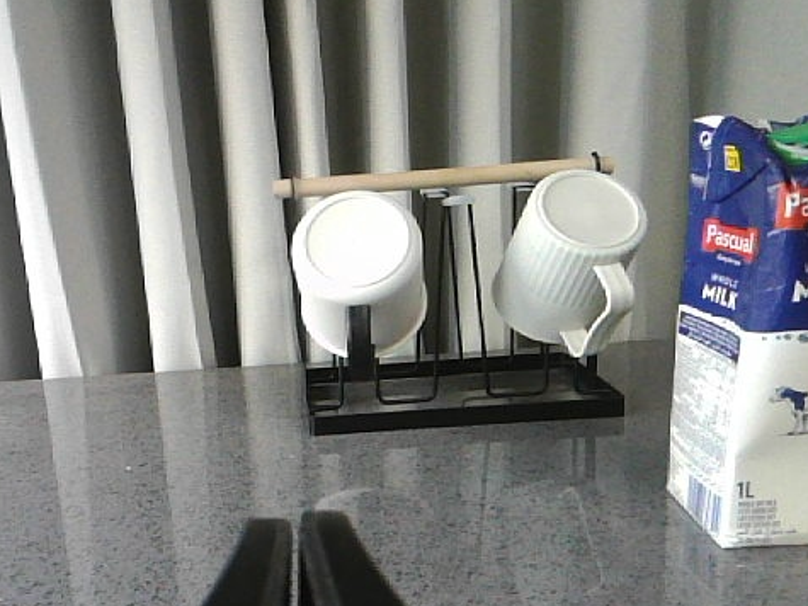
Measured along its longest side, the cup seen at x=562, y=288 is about 12.0 centimeters.
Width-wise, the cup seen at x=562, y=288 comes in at 8.3 centimeters.
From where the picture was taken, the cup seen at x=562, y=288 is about 54.9 centimeters away.
